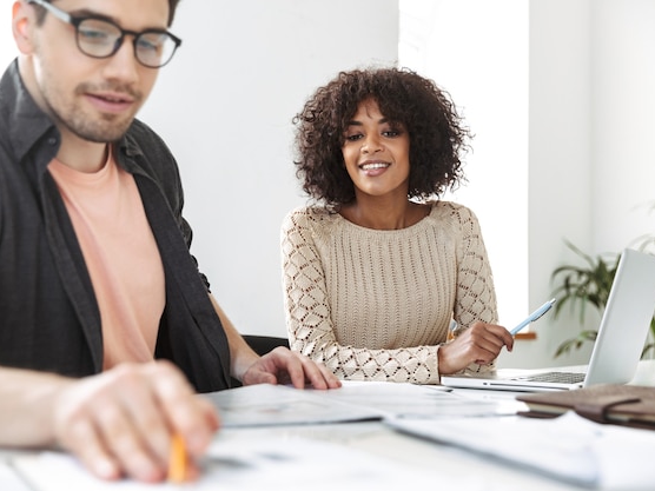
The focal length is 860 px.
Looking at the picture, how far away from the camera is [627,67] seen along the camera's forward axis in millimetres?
5019

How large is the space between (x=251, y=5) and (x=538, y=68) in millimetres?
2179

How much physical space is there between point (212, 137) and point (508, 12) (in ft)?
7.95

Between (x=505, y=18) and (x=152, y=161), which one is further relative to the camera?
(x=505, y=18)

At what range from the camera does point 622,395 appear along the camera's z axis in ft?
3.49

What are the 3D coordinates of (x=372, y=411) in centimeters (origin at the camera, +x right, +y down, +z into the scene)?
(5, 20, 101)

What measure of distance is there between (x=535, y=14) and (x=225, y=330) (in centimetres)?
373

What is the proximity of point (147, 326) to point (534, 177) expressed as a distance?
11.9 feet

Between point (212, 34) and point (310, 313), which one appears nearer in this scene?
point (310, 313)

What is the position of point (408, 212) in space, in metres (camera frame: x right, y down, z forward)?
(0.24, -0.10, 2.60)

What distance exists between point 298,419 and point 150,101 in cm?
212

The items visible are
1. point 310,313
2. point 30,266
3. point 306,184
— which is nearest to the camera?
point 30,266

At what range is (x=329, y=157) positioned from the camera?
256cm

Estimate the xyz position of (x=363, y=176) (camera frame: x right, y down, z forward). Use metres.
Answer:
(0.10, -0.20, 2.42)

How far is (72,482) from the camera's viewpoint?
0.67 meters

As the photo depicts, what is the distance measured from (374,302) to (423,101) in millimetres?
647

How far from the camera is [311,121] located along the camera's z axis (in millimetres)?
2640

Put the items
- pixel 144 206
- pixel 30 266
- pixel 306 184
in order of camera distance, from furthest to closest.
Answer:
pixel 306 184 → pixel 144 206 → pixel 30 266

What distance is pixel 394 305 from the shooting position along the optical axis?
237cm

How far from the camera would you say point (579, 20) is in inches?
204

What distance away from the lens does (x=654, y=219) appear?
188 inches

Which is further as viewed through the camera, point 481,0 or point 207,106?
point 481,0

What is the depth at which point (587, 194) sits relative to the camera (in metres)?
5.14
